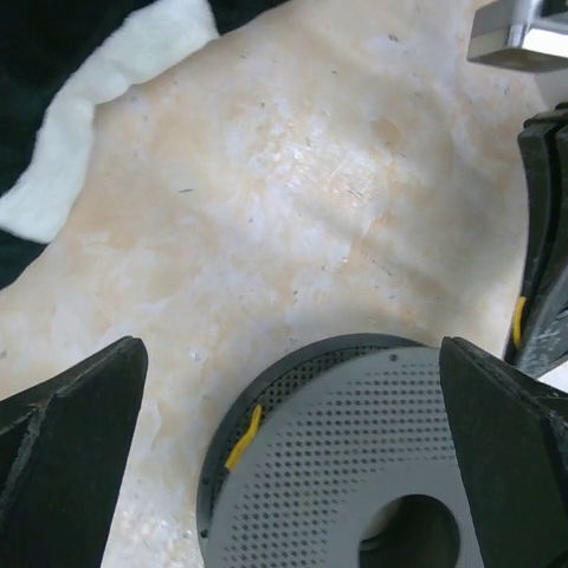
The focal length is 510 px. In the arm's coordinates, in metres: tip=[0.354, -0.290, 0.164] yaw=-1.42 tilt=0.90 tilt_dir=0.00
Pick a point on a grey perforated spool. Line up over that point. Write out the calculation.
Grey perforated spool: pixel (352, 450)
Spot straight below the gripper: (244, 323)
Error right in the picture ≈ 0.045 m
Error up in the picture ≈ -0.057 m
Picture right, in the arm's axes = (cos(yaw), sin(yaw)) = (cos(-1.42), sin(-1.42)) = (0.150, -0.989)
Picture up, in the arm's axes = (-sin(yaw), cos(yaw)) = (0.989, 0.150)
Move = error right * picture right + error up * picture up = 0.045 * (0.150, -0.989) + (-0.057) * (0.989, 0.150) = (-0.050, -0.053) m
Goal = tip + move = (0.354, -0.290) + (-0.050, -0.053) = (0.304, -0.343) m
Distance to move = sqrt((-0.050)^2 + (-0.053)^2) = 0.073 m
Lined up already (within 0.02 m)? 0.073 >= 0.02, so no
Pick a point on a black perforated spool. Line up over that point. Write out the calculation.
Black perforated spool: pixel (316, 357)
Spot straight below the gripper: (244, 323)
Error right in the picture ≈ 0.039 m
Error up in the picture ≈ -0.019 m
Picture right, in the arm's axes = (cos(yaw), sin(yaw)) = (cos(-1.42), sin(-1.42)) = (0.150, -0.989)
Picture up, in the arm's axes = (-sin(yaw), cos(yaw)) = (0.989, 0.150)
Move = error right * picture right + error up * picture up = 0.039 * (0.150, -0.989) + (-0.019) * (0.989, 0.150) = (-0.013, -0.041) m
Goal = tip + move = (0.354, -0.290) + (-0.013, -0.041) = (0.341, -0.331) m
Distance to move = sqrt((-0.013)^2 + (-0.041)^2) = 0.043 m
Lined up already (within 0.02 m)? 0.043 >= 0.02, so no
